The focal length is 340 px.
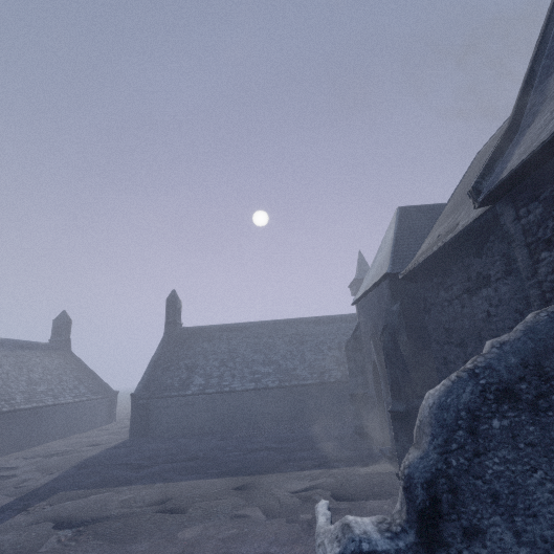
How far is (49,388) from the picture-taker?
31.1m

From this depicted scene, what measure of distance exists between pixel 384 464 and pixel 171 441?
15.6 meters

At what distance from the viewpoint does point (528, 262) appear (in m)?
5.97

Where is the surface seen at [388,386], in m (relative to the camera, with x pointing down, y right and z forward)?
(5.02, 5.11, 15.63)

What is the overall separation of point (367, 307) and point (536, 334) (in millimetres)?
13440

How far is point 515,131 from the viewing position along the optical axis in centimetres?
696

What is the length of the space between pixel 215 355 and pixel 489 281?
26275 mm

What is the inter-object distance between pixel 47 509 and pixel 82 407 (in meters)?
24.3

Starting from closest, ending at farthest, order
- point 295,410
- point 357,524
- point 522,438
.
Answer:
point 522,438, point 357,524, point 295,410

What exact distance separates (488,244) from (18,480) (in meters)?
22.6

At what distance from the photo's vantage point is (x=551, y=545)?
13.6ft

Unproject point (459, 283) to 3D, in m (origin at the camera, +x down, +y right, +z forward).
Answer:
(0.16, 5.20, 9.56)

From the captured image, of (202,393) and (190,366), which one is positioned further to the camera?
(190,366)

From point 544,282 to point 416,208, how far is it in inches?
545

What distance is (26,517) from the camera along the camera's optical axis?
11801 millimetres

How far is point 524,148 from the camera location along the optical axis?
5.65m

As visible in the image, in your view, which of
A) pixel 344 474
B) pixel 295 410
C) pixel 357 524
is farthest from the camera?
pixel 295 410

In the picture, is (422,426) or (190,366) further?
(190,366)

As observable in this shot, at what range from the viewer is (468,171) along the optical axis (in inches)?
513

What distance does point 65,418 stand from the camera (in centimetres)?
3110

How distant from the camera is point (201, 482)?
14.0m

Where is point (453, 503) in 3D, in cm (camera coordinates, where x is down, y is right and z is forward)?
(284, 223, 435)
